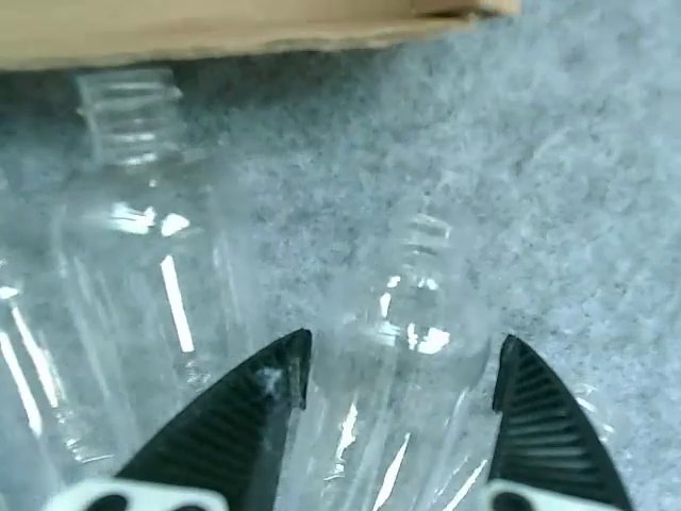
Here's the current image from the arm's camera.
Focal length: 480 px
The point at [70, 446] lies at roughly 17.0 cm from the camera.
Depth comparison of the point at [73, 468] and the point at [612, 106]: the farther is the point at [73, 468].
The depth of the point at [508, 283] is 13.4 cm.
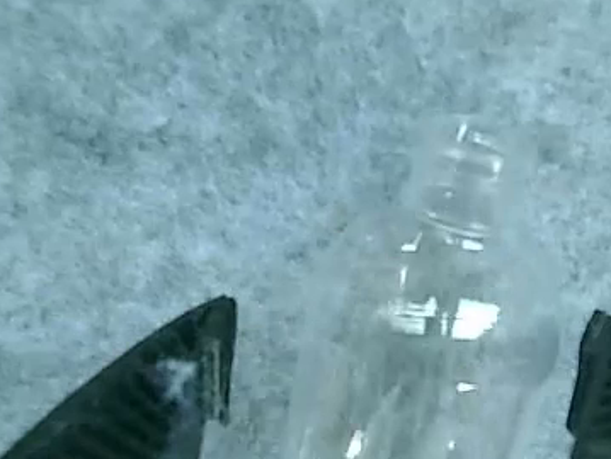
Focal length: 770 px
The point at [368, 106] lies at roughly 13.4 cm from the camera.
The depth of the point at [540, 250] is 14.6 cm.
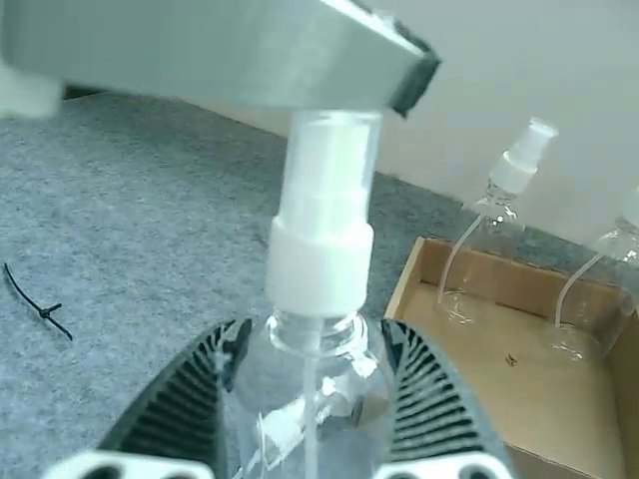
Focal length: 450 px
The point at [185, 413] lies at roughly 8.7 cm from the camera.
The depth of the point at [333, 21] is 6.8 cm.
